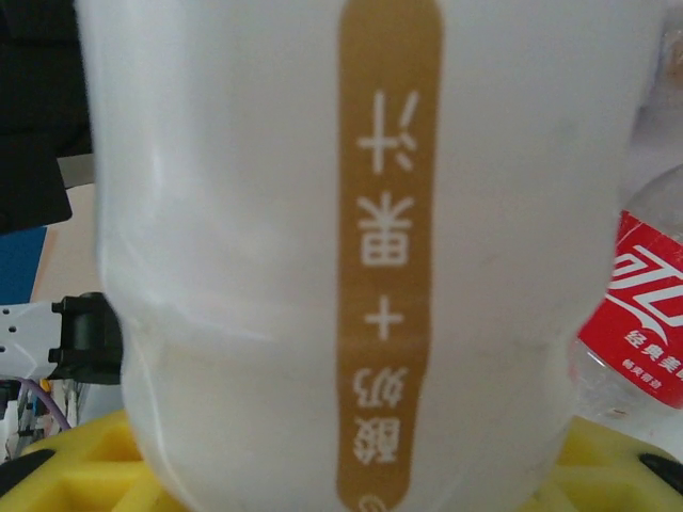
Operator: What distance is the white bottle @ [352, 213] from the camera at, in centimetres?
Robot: It's about 4.8 cm away.
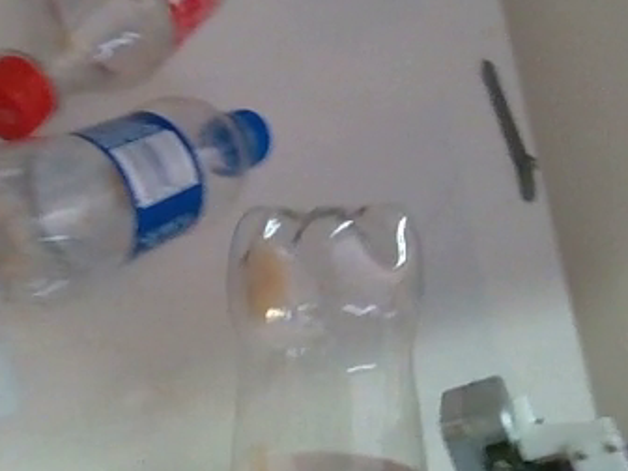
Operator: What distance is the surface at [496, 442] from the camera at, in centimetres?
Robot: It's about 24.2 cm away.
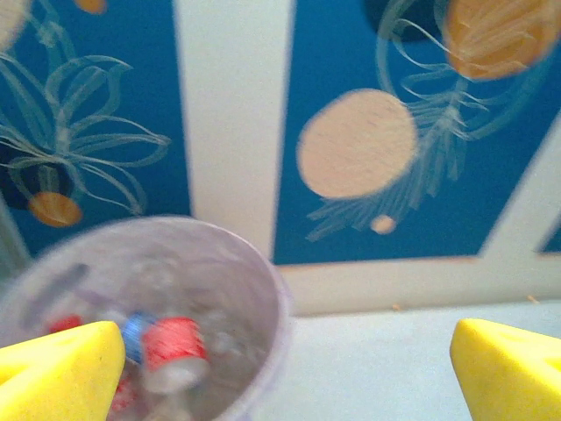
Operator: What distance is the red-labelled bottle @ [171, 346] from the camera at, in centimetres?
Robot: It's about 32.9 cm away.
